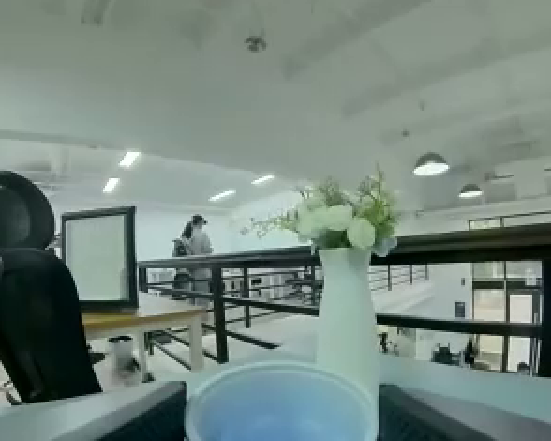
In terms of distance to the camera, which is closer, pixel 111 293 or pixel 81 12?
pixel 111 293

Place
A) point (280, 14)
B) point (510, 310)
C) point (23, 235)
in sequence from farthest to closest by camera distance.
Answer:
point (510, 310) > point (280, 14) > point (23, 235)

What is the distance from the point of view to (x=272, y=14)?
276.2 centimetres

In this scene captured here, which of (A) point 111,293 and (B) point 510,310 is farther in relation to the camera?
(B) point 510,310

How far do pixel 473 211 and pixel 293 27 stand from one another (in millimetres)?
5631

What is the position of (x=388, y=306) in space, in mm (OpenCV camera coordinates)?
(2133, 1600, 4923)

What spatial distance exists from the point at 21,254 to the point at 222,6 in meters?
3.130

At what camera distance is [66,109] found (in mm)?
2269

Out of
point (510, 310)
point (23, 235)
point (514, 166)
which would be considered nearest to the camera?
point (23, 235)

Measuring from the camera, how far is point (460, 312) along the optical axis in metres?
6.172

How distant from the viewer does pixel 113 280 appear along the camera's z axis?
115.0cm

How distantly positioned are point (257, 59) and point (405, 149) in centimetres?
366.2

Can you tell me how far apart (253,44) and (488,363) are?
8.173m

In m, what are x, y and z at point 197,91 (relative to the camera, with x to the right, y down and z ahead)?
(-0.929, -1.556, 3.229)

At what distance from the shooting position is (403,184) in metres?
6.331

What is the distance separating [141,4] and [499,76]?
4.623 metres

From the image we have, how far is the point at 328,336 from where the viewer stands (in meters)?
0.378

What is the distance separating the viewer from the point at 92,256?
1174 millimetres

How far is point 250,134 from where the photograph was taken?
3.874 m

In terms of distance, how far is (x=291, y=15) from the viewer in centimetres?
280.8

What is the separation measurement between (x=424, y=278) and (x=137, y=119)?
708.4cm

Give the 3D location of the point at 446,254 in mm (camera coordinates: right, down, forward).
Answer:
(430, 79, 639)

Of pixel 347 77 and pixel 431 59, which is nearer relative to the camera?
pixel 431 59
